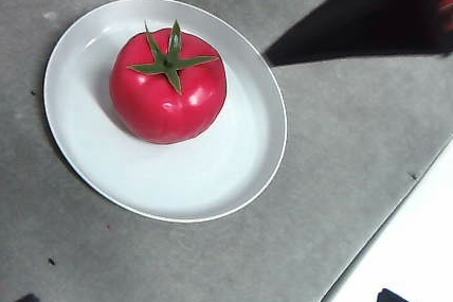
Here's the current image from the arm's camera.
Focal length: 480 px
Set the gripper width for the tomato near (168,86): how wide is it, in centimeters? Maybe 7.6 cm.
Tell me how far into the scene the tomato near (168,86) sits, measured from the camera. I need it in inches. 12.1 in from the camera.
